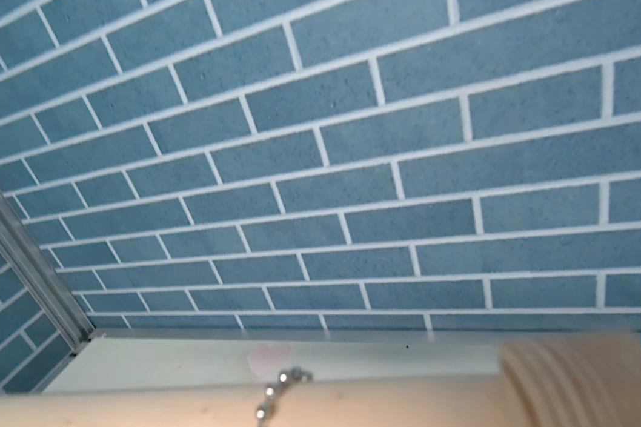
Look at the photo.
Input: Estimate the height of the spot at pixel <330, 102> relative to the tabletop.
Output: It's 9.1 inches up.
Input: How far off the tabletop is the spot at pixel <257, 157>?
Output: It's 7.8 inches up.
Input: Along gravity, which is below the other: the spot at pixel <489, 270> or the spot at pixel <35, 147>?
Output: It's the spot at pixel <489, 270>.
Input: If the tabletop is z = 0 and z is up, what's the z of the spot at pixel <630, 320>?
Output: Its height is 0.0 inches.
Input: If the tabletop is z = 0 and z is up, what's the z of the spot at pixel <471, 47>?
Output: Its height is 9.6 inches.
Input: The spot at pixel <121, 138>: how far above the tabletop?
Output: It's 9.7 inches up.
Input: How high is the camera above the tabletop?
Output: It's 11.8 inches up.
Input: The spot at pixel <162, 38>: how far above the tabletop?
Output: It's 12.5 inches up.
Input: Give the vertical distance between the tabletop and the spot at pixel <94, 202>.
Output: It's 7.3 inches up.
